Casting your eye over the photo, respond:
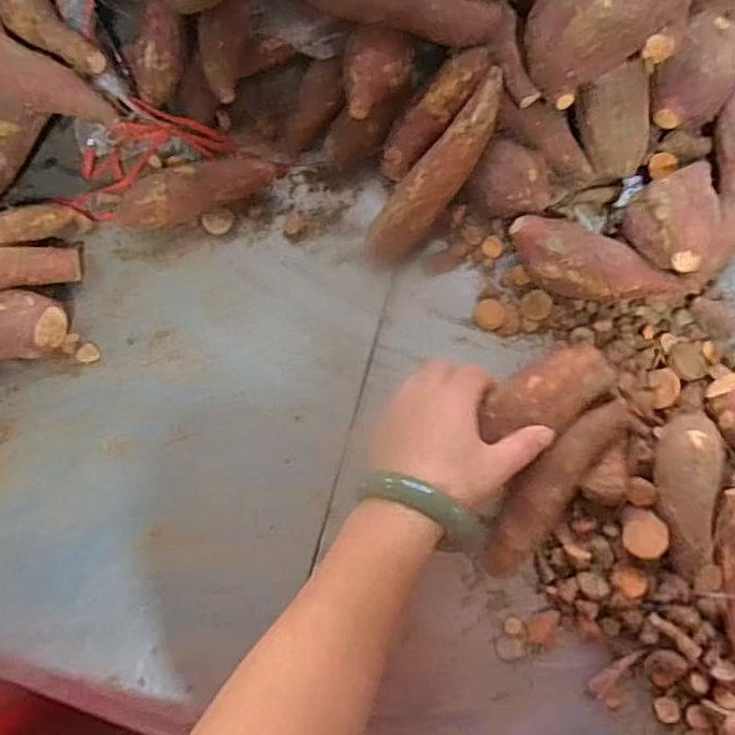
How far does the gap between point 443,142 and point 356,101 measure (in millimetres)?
74

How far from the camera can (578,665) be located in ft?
1.603

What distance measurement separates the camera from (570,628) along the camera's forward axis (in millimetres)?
488

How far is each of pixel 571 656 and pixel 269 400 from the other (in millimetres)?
288

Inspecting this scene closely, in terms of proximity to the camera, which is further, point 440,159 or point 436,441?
point 440,159

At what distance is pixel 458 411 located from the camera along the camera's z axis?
1.399ft

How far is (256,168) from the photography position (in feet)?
1.690

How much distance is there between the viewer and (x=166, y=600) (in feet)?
1.681

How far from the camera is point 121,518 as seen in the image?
523mm

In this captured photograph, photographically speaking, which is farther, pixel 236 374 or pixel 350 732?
pixel 236 374

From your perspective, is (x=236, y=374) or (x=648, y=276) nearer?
(x=648, y=276)

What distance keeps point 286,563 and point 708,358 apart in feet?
1.176

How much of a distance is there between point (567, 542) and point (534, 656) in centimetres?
8.3

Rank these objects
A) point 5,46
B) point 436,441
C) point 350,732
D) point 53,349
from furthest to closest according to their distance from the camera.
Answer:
1. point 53,349
2. point 5,46
3. point 436,441
4. point 350,732

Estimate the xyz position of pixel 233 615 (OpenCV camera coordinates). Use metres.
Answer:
(-0.103, 0.187, 0.510)

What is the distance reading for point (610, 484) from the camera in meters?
0.478

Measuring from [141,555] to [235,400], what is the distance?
14.0 centimetres

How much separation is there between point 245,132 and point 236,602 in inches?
15.39

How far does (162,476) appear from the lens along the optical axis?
1.729 feet

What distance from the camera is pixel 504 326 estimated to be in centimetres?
52.6

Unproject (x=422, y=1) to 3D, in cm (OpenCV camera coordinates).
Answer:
(4.1, -27.5, 47.3)

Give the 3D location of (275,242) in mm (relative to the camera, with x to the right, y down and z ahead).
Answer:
(-80, -109, 555)

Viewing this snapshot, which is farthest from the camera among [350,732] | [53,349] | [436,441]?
[53,349]
